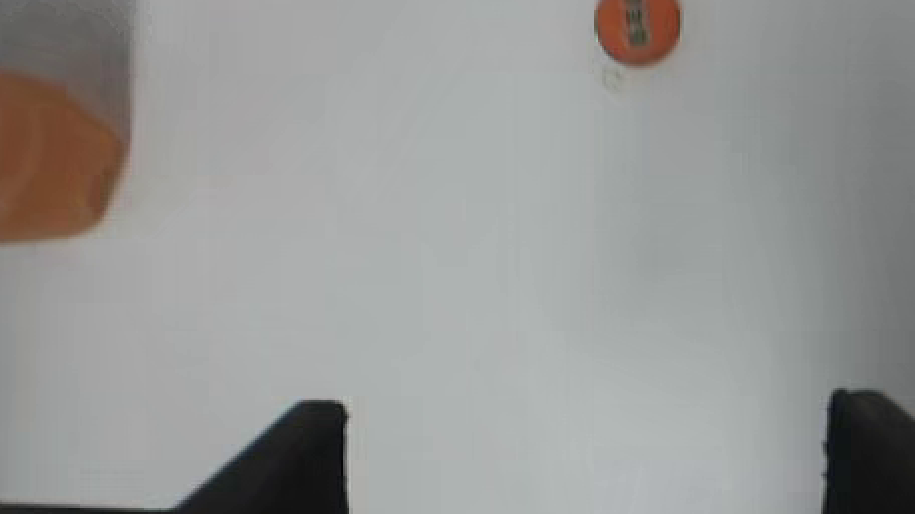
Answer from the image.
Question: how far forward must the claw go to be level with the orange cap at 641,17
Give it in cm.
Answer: ~21.0 centimetres

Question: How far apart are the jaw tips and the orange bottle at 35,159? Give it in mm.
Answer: ~257 millimetres

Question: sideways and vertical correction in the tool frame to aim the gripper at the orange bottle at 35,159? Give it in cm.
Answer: left 16.6 centimetres / down 2.4 centimetres

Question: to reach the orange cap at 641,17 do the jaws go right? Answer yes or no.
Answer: yes

